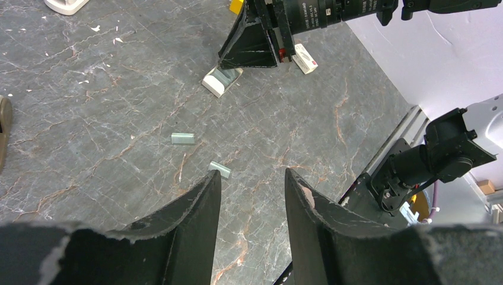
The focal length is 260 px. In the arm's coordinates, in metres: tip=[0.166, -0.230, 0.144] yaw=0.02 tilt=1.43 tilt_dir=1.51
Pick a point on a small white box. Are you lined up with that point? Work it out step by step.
Small white box: pixel (302, 59)
Going straight down, the gripper lands at: (185, 224)
Error right in the picture ≈ 0.168 m
Error up in the picture ≈ 0.305 m
Picture right, in the arm's axes = (cos(yaw), sin(yaw)) = (cos(0.02), sin(0.02)) = (1.000, 0.020)
Picture up, in the arm's axes = (-sin(yaw), cos(yaw)) = (-0.020, 1.000)
Move = error right × picture right + error up × picture up = 0.168 × (1.000, 0.020) + 0.305 × (-0.020, 1.000) = (0.162, 0.308) m
New position = tip + move = (0.166, -0.230) + (0.162, 0.308) = (0.328, 0.078) m
Length of the move = √(0.162² + 0.308²) = 0.348 m
Lined up (within 0.02 m)? 0.348 ≥ 0.02, so no
